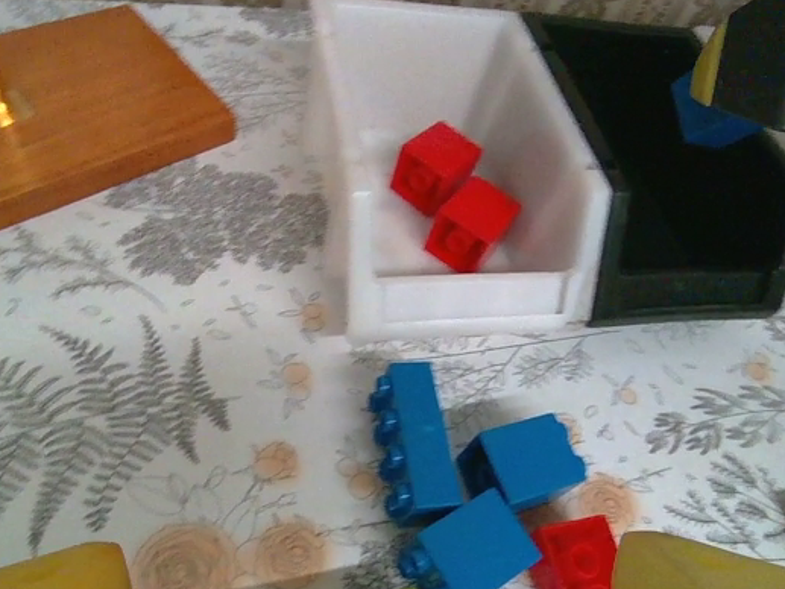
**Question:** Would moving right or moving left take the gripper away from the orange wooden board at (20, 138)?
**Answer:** right

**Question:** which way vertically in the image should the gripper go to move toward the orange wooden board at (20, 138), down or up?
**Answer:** up

